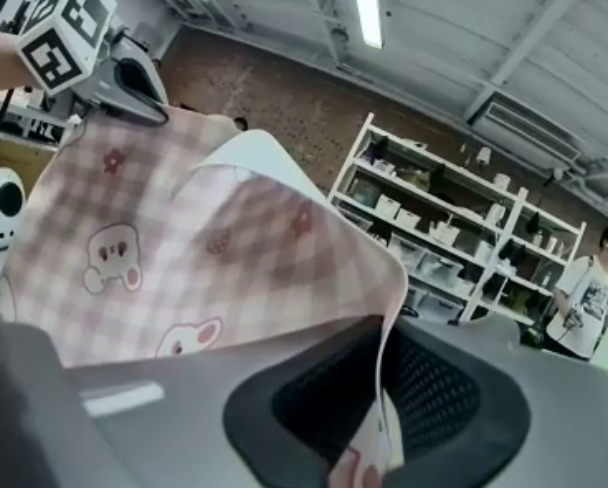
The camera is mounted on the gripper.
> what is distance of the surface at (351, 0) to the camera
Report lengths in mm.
It's 1766 millimeters away.
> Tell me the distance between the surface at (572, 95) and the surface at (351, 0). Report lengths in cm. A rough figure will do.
That's roughly 238 centimeters.
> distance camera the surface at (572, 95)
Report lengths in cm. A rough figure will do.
109 centimeters from the camera.
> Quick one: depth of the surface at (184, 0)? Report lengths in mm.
Depth: 3333 millimeters.
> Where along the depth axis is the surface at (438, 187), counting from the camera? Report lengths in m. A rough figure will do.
Depth: 2.29 meters.
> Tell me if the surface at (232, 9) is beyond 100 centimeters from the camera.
yes
